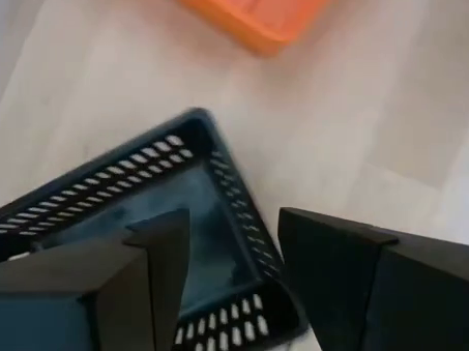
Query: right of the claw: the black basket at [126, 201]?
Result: No
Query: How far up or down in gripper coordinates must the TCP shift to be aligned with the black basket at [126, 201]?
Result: It's 32 millimetres down in the gripper's frame.
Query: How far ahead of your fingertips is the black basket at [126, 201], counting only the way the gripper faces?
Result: Estimated 88 millimetres.
